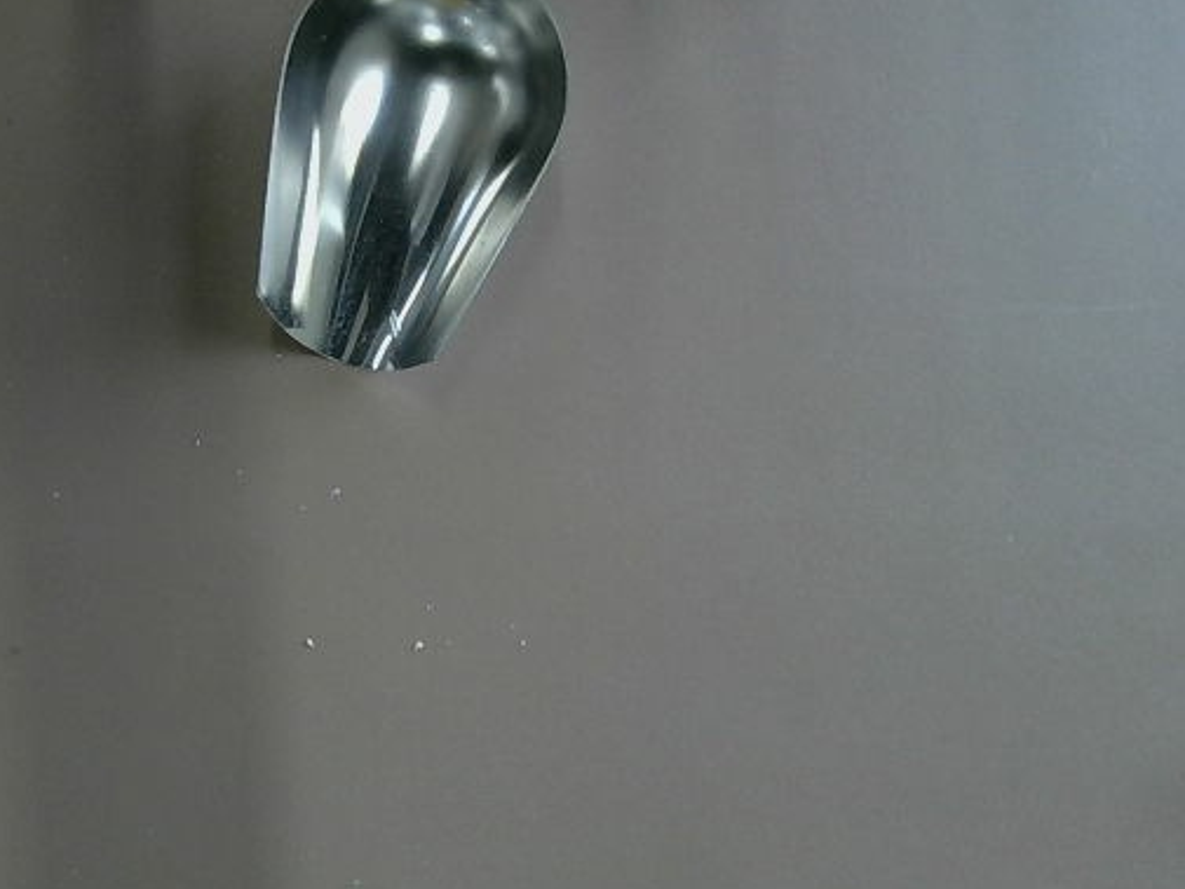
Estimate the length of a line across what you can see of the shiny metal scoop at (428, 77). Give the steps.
Actual size ≈ 9.5 cm
Edges: (284, 58), (563, 95)
Size in pixels = √((563 − 284)² + (95 − 58)²) = 281 px
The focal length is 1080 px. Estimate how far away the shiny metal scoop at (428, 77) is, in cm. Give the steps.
Distance from the camera = focal length × actual size / size in pixels = 1080 × 9.5 / 281 = 36.5 cm
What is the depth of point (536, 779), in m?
0.39
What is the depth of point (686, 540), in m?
0.40
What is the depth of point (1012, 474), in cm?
40.1
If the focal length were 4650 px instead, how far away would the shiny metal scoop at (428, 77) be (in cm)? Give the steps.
Distance from the camera = focal length × actual size / size in pixels = 4650 × 9.5 / 281 = 157.2 cm
